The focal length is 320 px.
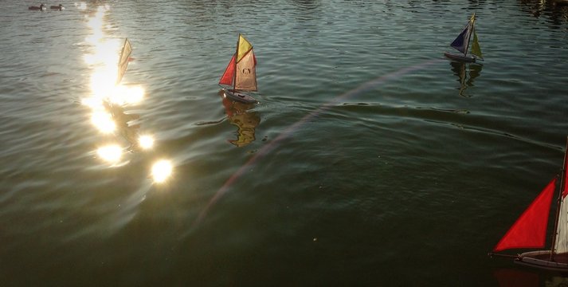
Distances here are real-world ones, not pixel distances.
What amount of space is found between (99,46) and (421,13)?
48.6 m

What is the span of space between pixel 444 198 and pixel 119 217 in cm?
1175

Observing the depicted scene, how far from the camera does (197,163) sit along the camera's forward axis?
579 inches

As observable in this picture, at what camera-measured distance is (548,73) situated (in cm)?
2419

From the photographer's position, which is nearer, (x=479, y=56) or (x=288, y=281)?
(x=288, y=281)

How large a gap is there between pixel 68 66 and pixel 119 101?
1423 centimetres

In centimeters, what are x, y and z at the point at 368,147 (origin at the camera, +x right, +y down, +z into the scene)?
(399, 17, 1532)

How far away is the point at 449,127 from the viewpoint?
54.9 ft

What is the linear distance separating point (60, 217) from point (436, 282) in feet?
41.7

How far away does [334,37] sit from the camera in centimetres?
3969

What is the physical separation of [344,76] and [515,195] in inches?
629

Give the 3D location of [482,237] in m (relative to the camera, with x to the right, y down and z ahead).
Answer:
(6.21, 2.93, 10.15)

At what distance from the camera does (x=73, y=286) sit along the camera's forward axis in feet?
30.1

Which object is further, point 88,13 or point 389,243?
point 88,13

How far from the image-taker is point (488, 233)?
1027cm

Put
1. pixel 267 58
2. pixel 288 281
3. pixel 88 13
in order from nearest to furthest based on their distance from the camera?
pixel 288 281, pixel 267 58, pixel 88 13

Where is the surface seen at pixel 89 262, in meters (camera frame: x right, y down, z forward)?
(-5.93, 3.63, 9.88)

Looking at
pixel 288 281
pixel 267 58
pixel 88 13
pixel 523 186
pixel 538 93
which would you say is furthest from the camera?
pixel 88 13

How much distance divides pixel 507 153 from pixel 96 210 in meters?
17.1

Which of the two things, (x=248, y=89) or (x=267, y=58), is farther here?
(x=267, y=58)

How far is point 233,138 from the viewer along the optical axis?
55.4ft

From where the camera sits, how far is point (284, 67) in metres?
28.6

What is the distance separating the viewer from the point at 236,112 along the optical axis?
65.1 feet
